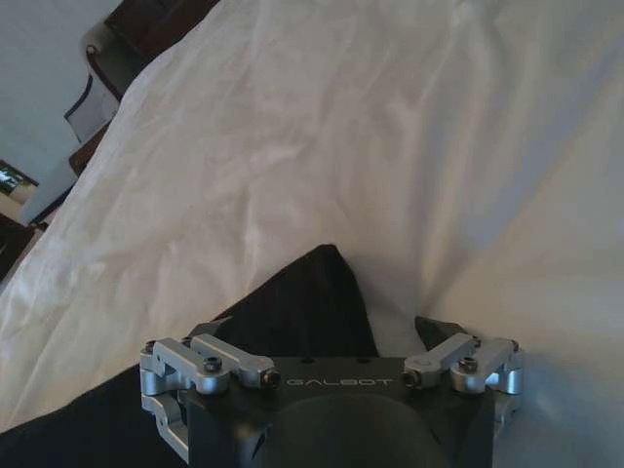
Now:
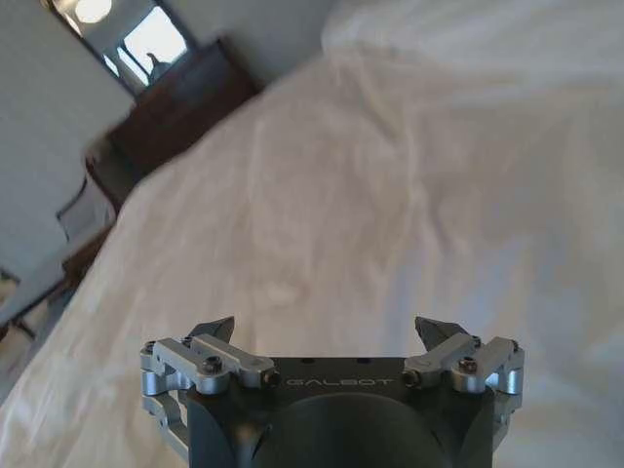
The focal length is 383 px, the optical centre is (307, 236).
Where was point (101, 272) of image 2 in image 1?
[99, 159]
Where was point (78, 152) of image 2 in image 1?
[79, 44]
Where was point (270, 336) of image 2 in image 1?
[262, 201]
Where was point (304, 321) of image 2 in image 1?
[302, 180]
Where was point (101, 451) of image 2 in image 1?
[85, 323]
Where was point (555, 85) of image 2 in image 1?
out of view
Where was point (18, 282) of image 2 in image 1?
[36, 184]
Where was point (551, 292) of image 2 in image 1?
out of view
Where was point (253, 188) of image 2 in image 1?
[254, 51]
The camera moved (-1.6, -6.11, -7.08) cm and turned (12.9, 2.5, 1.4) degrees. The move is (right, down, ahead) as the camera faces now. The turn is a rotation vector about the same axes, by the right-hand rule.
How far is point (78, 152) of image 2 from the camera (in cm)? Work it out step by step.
Same point in image 1: (79, 44)
Lens distortion: small
With the camera's turn undone = (79, 44) rotated by (-12.9, -2.5, -1.4) degrees = (72, 144)
Parallax in y = 144 − 152 = -8 px, too small to triangulate
Depth by eye ≈ 339.9 cm
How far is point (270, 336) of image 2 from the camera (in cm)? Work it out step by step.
Same point in image 1: (262, 201)
Lens distortion: small
With the camera's turn undone = (262, 201) rotated by (-12.9, -2.5, -1.4) degrees = (245, 289)
Parallax in y = 289 − 336 = -47 px
Pixels from centre = 289 − 236 = 53 px
Depth = (focal length × move down − pixels from centre × move ahead) ÷ parallax = (383 × (-6.11) − 53 × (-7.08)) ÷ (-47) = (-2340.13 − (-375.24)) ÷ (-47) = -1964.89 ÷ (-47) = 41.8 cm
